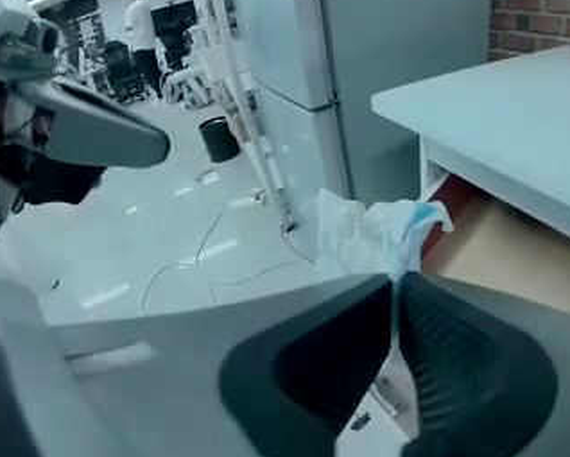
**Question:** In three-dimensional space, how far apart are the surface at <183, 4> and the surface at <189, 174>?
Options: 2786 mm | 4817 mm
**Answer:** 4817 mm

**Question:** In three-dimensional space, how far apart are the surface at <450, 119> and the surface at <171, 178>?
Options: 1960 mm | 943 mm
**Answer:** 1960 mm

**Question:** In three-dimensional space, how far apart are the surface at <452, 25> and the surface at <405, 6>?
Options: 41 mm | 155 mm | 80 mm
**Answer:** 155 mm

